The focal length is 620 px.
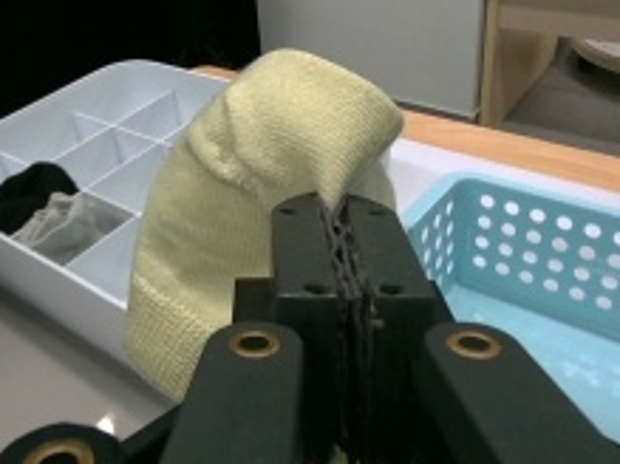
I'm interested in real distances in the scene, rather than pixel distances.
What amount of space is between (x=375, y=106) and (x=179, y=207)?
0.046 m

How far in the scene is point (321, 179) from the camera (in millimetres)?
116

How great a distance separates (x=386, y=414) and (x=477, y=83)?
164.9 cm

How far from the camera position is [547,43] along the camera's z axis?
1912 mm

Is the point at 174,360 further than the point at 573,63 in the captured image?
No

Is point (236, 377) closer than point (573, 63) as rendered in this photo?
Yes

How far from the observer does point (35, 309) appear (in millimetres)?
430

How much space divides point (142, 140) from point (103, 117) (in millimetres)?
100

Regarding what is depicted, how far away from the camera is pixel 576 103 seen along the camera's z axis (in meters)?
1.798

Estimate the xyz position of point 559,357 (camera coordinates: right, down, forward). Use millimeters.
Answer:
(143, 72, 366)

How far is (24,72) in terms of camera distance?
123.4 cm

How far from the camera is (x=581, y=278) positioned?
1.209 feet

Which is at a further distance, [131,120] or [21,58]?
[21,58]

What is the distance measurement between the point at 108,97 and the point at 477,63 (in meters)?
1.220

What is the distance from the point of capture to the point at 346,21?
1.708 metres

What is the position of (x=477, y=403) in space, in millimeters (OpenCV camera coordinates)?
(16, 17, 62)

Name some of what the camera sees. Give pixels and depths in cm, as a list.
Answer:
- pale yellow sock [264, 171]: 11.9 cm

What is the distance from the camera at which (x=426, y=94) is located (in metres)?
1.727
